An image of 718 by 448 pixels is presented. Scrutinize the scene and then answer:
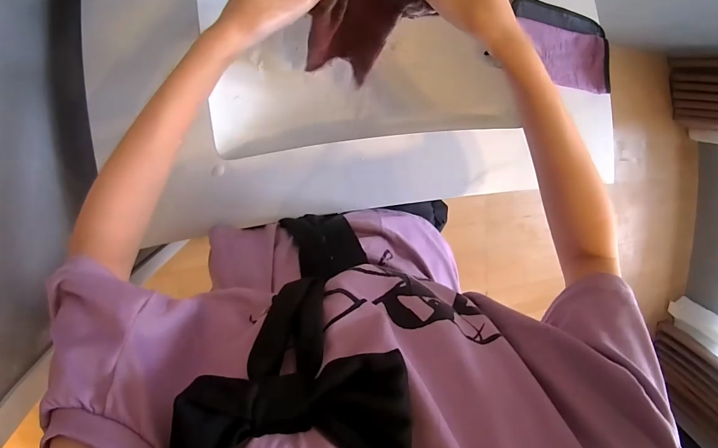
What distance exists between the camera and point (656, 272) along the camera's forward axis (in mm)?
1577

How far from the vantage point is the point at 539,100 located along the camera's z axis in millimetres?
275

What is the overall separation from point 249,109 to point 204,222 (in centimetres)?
17.7

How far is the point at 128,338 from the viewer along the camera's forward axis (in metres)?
0.19

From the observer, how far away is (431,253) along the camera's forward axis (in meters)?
0.46

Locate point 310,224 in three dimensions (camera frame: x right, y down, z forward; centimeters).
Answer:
(-5.5, 0.0, 43.8)

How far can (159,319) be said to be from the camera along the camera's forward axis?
0.735 ft

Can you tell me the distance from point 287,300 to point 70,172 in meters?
0.41

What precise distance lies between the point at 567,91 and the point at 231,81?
0.49 metres

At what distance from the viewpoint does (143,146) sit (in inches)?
9.80

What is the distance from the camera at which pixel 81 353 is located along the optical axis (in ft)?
0.58

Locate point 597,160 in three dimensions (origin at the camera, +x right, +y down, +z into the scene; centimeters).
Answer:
(38.8, -11.6, 53.1)

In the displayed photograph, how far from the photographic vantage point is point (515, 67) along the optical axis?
0.891 feet

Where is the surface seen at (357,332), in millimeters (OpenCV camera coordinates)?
(-1, 69, 235)

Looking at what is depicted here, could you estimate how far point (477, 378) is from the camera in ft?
0.70

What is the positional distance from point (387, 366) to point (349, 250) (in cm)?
20.2
